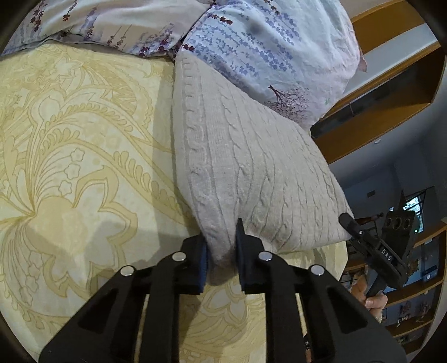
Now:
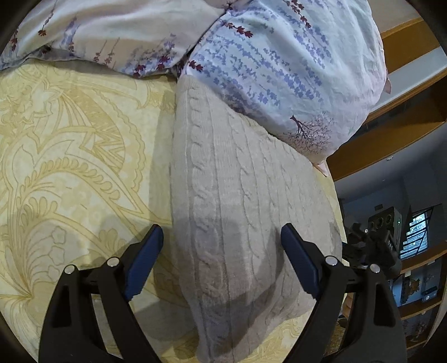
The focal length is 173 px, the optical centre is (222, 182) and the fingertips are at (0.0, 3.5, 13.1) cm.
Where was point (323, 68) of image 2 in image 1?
[292, 45]
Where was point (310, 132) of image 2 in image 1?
[288, 101]
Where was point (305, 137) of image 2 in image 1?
[284, 106]
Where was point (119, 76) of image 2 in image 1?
[127, 56]
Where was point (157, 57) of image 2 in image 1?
[158, 41]
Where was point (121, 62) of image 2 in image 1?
[130, 44]
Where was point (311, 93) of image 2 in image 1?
[284, 66]
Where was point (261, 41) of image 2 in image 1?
[239, 26]
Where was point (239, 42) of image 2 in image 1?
[222, 28]
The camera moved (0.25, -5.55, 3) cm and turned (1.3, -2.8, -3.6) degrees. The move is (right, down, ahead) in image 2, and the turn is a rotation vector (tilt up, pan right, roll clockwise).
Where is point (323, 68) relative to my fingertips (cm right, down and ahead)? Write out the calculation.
In image 1: (292, 45)
Lens distortion: too large to triangulate
Depth: about 15.7 cm
Right of the camera: about 13.0 cm
Down from the camera: about -14.7 cm
From the fingertips = (right, down, depth) - fingertips = (13.0, -14.7, 15.7) - (0.0, 3.5, 13.1) = (13.0, -18.2, 2.6) cm
Between the fingers? no
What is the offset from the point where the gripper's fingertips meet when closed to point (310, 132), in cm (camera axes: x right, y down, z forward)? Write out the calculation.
In image 1: (288, 101)
Lens distortion: too large to triangulate
Depth: about 24.9 cm
Right of the camera: about 14.6 cm
Down from the camera: about -8.3 cm
From the fingertips = (right, down, depth) - fingertips = (14.6, -8.3, 24.9) - (0.0, 3.5, 13.1) = (14.6, -11.8, 11.8) cm
Between the fingers? no
